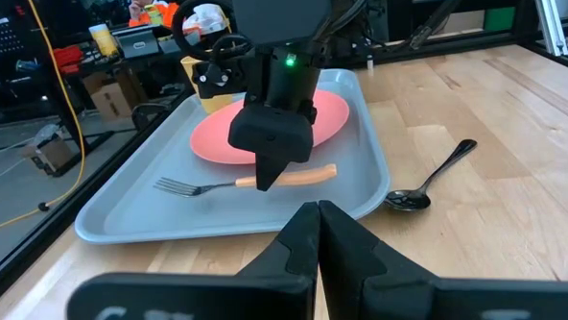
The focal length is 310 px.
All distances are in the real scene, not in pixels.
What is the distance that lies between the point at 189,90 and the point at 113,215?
411mm

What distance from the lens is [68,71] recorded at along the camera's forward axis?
204.5cm

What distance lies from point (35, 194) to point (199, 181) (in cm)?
261.9

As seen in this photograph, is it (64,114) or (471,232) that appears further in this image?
(64,114)

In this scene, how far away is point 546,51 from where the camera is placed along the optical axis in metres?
0.559

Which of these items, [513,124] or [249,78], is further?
[513,124]

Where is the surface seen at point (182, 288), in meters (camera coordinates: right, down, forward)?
(-0.011, 0.015, 0.035)

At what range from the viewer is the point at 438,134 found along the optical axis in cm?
39.4

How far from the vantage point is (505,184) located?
295 mm

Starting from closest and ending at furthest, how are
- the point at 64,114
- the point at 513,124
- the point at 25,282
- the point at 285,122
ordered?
the point at 285,122, the point at 25,282, the point at 513,124, the point at 64,114

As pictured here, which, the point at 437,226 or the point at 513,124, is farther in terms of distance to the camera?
the point at 513,124

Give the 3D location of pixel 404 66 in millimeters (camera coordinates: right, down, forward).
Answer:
(247, -190, 629)

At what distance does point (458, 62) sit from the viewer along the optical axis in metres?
0.594

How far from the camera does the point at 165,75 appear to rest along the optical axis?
7.290 ft

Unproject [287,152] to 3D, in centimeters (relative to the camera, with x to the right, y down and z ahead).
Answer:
(0.3, -0.6, 23.2)

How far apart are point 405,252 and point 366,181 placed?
0.096 m

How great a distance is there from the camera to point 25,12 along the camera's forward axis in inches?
73.03

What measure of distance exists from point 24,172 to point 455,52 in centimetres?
335.4

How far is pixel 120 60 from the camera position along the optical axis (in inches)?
77.83

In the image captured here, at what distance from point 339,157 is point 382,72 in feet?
1.049

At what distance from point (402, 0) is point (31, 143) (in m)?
2.871

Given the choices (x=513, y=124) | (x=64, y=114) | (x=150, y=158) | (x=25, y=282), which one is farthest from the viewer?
(x=64, y=114)

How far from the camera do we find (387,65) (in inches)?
25.77
